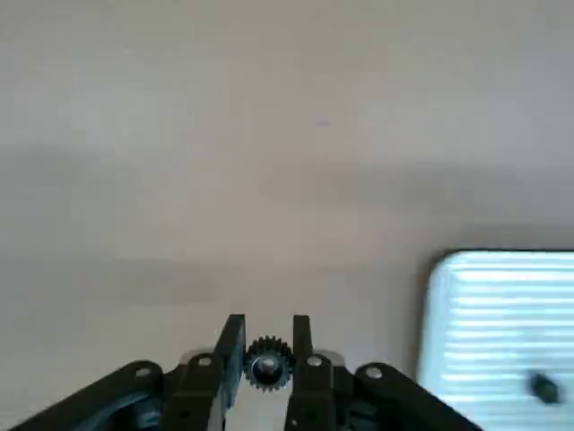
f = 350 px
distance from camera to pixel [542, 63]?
Around 25.4 centimetres
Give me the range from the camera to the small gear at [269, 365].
Around 14.0 centimetres
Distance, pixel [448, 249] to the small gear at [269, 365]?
Around 19.5 centimetres
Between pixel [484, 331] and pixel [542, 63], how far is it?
Around 21.3 centimetres
